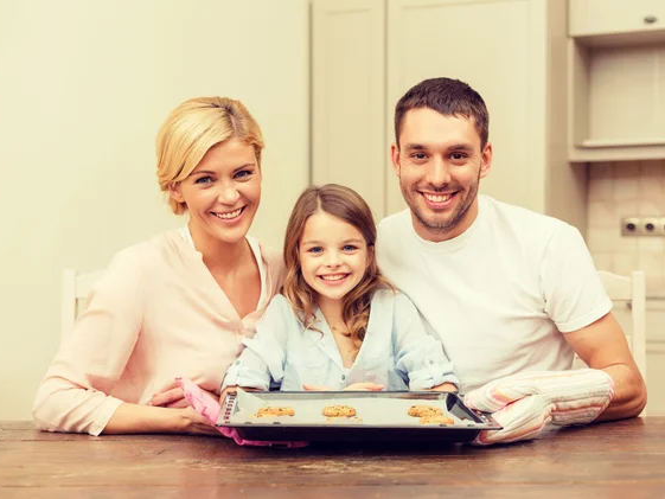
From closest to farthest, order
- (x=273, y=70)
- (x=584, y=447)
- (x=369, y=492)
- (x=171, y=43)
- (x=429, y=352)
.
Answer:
(x=369, y=492) → (x=584, y=447) → (x=429, y=352) → (x=171, y=43) → (x=273, y=70)

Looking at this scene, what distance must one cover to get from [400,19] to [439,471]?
8.77 ft

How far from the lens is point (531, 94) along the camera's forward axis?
3.46 m

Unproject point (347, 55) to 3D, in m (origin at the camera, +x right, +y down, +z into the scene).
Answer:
(0.06, -0.78, 3.76)

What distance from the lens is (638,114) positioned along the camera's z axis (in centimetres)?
390

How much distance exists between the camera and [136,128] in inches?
109

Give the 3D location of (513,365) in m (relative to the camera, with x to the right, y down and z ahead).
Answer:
(0.36, 0.23, 1.83)

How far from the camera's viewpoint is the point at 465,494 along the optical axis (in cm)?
115

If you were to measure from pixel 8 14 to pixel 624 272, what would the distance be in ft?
8.89

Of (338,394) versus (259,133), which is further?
(259,133)

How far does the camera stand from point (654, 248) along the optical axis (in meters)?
3.92

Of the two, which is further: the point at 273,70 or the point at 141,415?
the point at 273,70

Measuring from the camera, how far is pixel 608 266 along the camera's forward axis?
3970mm

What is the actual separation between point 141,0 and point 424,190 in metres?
1.35

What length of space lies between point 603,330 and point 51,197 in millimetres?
1449

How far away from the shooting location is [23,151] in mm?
2328

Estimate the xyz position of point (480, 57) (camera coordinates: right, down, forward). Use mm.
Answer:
(562, -728, 3529)

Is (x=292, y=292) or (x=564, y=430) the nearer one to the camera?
(x=564, y=430)

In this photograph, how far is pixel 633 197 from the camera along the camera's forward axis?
3.96 m

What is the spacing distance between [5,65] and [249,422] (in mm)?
1351

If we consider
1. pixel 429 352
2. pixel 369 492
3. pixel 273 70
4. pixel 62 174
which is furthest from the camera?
pixel 273 70

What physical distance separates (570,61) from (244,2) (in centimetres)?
130

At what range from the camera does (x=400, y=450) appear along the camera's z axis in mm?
1368
